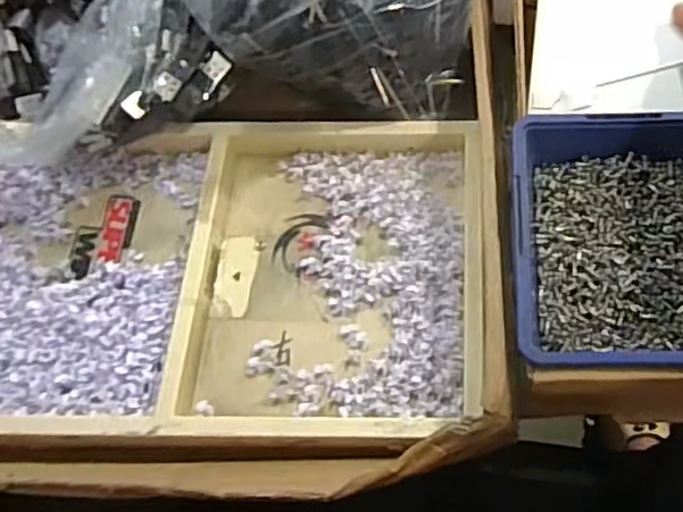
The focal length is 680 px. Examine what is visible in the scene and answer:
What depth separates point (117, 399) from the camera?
393 millimetres

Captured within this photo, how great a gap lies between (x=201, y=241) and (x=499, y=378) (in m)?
0.19

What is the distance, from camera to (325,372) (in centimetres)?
38.1

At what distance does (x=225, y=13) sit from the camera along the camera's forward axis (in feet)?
1.24

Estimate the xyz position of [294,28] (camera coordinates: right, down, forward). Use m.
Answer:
(-0.023, -0.128, 0.395)

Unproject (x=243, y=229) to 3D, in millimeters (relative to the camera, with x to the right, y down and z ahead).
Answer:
(-56, -16, 434)

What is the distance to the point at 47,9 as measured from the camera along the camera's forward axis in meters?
0.50

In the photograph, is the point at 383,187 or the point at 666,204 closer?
the point at 666,204

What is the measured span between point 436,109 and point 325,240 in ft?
0.36

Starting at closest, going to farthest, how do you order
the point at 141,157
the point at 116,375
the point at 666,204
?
1. the point at 666,204
2. the point at 116,375
3. the point at 141,157

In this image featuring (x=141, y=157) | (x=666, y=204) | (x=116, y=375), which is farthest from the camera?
(x=141, y=157)

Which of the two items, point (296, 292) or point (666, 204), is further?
point (296, 292)

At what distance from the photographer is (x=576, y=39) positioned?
1.358ft

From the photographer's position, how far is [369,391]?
368mm

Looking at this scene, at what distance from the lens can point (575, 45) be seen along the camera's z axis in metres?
0.41

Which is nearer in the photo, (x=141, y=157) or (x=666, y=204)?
(x=666, y=204)

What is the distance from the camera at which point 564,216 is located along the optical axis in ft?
1.20

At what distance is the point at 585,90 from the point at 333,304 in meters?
0.20

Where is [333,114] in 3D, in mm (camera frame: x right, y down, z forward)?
(-2, -97, 475)

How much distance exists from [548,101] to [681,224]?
0.12 meters

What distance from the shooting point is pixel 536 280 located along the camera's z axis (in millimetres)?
348

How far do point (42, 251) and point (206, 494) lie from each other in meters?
0.19

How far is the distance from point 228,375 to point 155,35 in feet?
0.68
